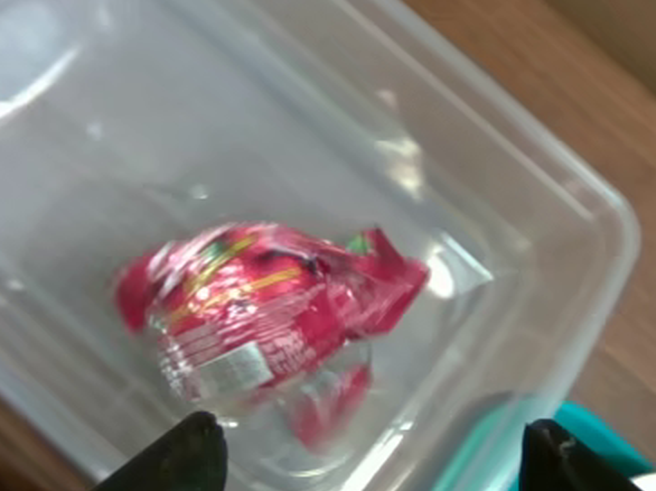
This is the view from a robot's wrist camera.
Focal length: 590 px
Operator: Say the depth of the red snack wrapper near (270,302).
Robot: 25.3 cm.
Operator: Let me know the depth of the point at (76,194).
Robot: 29.2 cm.
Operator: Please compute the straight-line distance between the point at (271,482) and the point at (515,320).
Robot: 14.6 cm.
